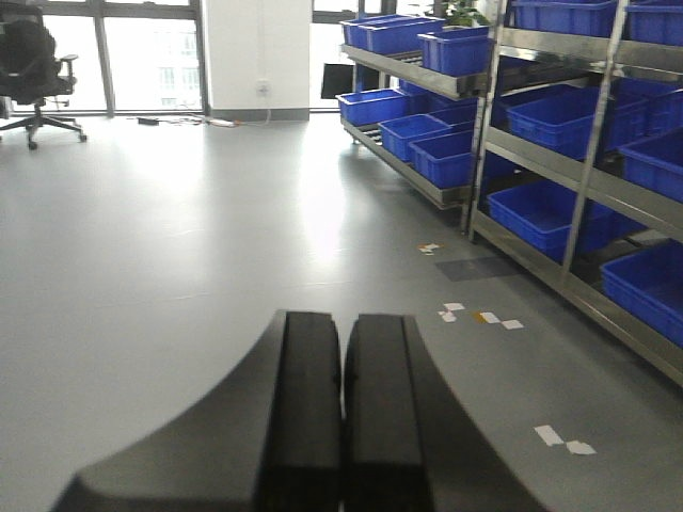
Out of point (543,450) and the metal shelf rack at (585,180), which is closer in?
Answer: Point (543,450)
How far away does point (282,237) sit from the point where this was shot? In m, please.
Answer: 2.51 m
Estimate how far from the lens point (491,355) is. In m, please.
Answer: 1.73 m
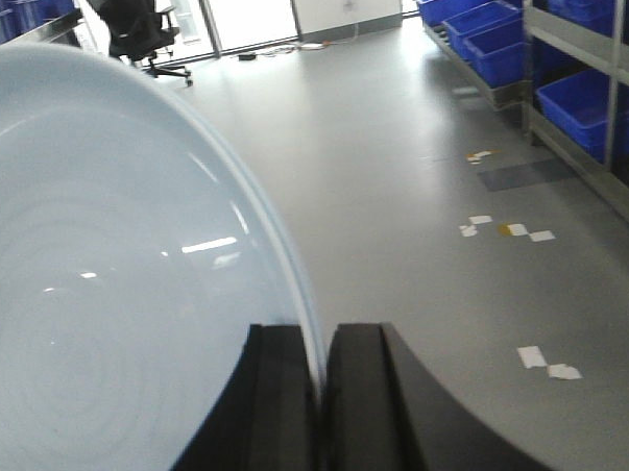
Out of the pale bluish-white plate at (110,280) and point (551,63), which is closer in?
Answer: The pale bluish-white plate at (110,280)
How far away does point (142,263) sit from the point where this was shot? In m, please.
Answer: 0.24 m
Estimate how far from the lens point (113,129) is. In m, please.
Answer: 0.18 m
